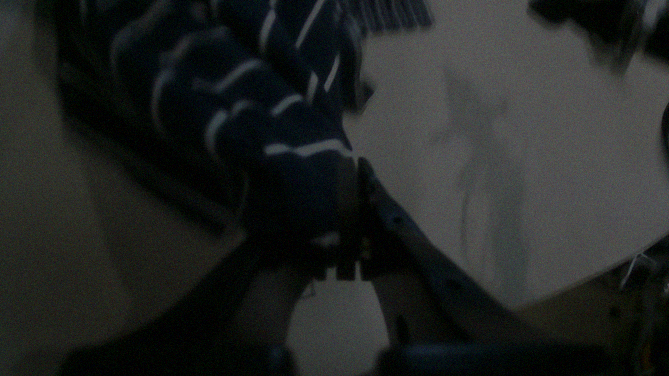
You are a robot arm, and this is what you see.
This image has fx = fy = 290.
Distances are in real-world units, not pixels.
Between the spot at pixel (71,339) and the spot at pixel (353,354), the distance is 21.1 centimeters.
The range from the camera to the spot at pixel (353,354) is 26.2 centimeters.
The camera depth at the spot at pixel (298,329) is 24.5 centimeters.
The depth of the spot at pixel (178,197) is 21.2 centimeters.
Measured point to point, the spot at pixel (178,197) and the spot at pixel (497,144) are 34.6 centimeters apart.
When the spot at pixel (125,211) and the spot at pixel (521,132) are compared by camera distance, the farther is the spot at pixel (521,132).
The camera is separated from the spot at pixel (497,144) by 34.8 centimeters.
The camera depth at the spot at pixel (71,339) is 18.4 centimeters.
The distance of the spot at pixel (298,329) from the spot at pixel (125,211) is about 16.2 centimeters.
